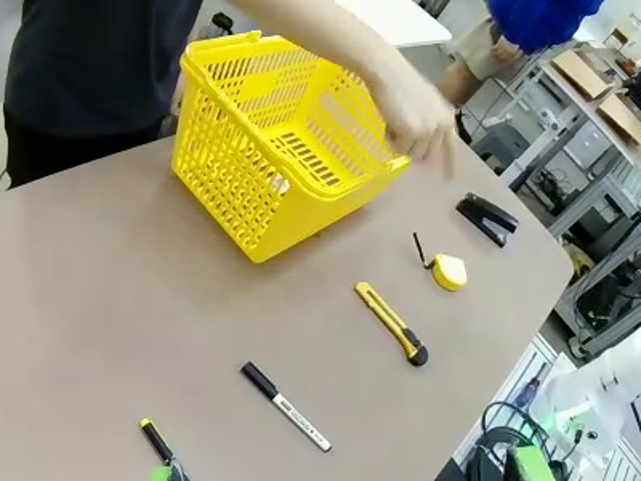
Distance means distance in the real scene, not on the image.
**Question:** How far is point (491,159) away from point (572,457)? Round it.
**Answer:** About 231 cm

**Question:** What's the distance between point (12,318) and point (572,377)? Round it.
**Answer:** About 99 cm

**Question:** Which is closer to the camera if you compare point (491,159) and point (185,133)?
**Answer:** Point (185,133)

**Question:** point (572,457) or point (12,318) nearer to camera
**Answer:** Point (12,318)

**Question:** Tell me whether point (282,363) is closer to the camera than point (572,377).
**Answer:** Yes

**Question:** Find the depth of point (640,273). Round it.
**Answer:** About 265 cm

